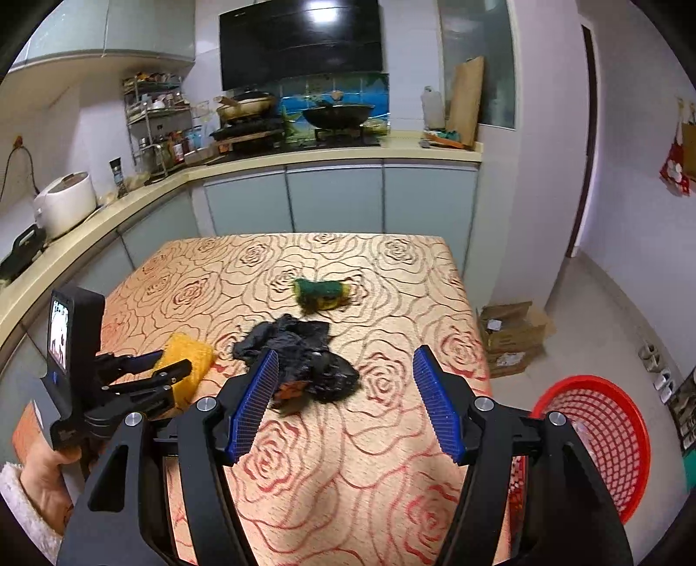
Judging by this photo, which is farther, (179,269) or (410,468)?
(179,269)

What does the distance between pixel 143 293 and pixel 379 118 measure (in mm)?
1379

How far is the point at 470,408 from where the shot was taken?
0.073m

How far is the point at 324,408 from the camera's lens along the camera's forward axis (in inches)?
8.92

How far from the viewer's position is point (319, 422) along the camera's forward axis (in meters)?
0.214

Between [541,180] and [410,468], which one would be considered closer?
[410,468]

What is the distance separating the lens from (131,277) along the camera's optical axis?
1.466 ft

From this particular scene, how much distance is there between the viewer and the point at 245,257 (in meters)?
0.466

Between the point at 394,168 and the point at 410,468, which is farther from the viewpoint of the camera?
the point at 394,168

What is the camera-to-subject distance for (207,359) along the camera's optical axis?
26.2 centimetres

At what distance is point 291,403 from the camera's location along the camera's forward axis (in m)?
0.231

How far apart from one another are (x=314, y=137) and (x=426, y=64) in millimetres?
765

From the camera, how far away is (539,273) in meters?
0.837

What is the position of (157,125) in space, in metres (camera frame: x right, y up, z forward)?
(-0.957, 0.815, 0.923)

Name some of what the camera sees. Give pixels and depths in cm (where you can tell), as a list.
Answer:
- red mesh basket [600, 439]
- black bag [300, 352]: 21.9 cm
- rice cooker [65, 204]
- cardboard box [513, 335]: 82.2 cm

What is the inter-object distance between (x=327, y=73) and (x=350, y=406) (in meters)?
1.451

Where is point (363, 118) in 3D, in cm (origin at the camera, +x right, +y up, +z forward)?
(7.7, 73.4, 100.9)

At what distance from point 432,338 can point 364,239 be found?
257 mm
